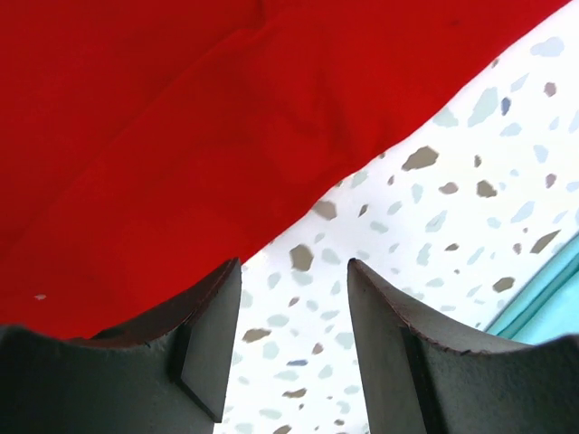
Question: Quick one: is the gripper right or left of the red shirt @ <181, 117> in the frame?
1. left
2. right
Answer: 2. right

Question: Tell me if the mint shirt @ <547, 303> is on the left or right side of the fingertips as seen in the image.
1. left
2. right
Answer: 2. right

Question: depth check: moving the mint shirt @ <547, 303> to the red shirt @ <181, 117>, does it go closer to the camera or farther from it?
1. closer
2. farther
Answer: 1. closer

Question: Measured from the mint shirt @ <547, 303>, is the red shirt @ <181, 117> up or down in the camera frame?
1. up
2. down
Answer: 1. up

